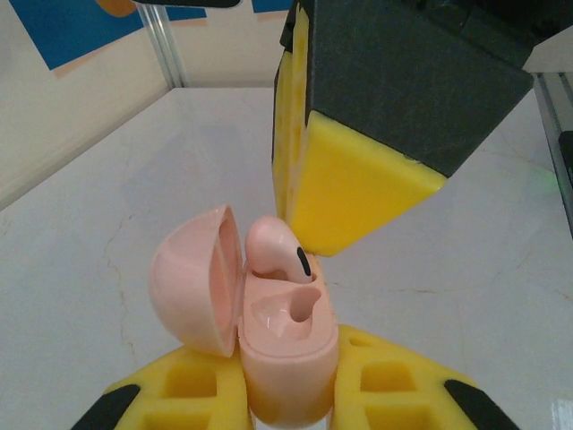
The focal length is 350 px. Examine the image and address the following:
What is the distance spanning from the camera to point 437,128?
0.078 metres

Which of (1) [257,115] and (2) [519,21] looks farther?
(1) [257,115]

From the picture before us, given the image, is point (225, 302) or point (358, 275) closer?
point (225, 302)

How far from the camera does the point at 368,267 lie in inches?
12.97

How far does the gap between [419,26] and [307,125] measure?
3.3 cm

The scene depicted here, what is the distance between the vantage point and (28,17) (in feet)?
1.793

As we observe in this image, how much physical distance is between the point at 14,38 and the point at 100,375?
0.539 m

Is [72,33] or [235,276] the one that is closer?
[235,276]

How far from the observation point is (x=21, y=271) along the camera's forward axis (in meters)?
0.401

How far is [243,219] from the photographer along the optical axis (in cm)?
41.2

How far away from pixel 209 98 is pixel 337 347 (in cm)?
72.5

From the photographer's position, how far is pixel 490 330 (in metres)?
0.266

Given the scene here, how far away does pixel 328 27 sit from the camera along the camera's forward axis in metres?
0.074

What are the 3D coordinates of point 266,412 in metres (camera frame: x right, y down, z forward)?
(-0.004, 0.040, 0.071)

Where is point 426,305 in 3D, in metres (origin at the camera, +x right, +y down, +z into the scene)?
(0.116, 0.075, 0.291)

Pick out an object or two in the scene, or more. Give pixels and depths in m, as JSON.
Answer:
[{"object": "seated earbud", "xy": [273, 251], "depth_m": 0.083}, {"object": "open pink charging case", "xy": [285, 349], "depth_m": 0.066}]

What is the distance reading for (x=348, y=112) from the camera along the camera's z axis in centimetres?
7.5

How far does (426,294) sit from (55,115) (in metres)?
0.644
